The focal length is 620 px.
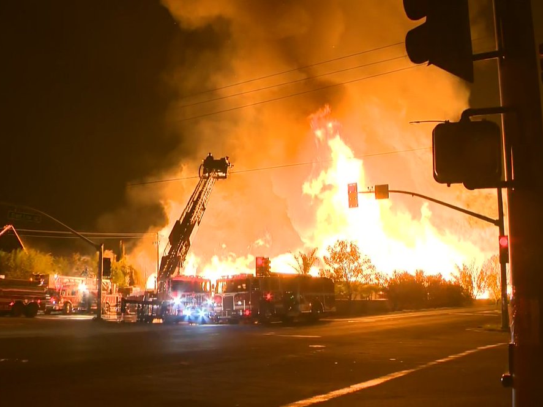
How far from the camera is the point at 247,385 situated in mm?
11075

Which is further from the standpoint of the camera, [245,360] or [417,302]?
[417,302]

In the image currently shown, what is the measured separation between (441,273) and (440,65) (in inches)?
2478

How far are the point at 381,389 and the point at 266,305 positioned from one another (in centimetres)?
2331

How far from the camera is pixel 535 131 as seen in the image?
354cm

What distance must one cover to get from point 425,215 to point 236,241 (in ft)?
70.6

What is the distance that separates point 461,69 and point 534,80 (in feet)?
1.47

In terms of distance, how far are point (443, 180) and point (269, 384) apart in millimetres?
8184

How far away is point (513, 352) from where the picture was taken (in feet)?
11.2

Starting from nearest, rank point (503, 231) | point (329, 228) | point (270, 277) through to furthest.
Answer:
point (503, 231), point (270, 277), point (329, 228)

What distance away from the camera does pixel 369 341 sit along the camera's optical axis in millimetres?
19919

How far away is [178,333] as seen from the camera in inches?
974

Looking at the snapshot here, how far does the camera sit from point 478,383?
36.8 ft

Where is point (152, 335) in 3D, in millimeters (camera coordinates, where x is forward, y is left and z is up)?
(23449, 4487, -4952)

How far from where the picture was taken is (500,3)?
375 centimetres

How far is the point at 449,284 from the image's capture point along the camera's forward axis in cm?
5979

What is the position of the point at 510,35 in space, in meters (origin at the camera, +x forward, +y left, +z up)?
(3.65, -1.42, 1.00)

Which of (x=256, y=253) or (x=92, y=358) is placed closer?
(x=92, y=358)

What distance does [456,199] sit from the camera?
2677 inches

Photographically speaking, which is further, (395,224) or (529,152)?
(395,224)

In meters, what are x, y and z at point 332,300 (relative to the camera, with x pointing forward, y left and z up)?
(38.39, -3.76, -6.04)

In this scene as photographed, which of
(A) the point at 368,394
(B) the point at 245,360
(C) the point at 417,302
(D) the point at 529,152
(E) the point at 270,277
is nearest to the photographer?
(D) the point at 529,152

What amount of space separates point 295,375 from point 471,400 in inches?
152
